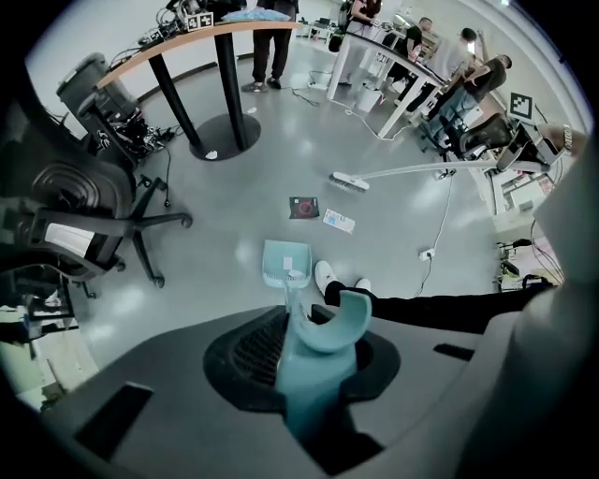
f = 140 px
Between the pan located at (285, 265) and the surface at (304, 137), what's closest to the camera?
the pan located at (285, 265)

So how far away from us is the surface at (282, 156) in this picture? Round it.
approximately 92 cm

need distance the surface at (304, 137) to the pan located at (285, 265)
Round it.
approximately 99 cm

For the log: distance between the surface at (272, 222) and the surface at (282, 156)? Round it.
approximately 50 cm

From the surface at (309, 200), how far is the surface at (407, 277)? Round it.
approximately 90 cm

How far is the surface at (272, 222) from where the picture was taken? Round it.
approximately 81 cm

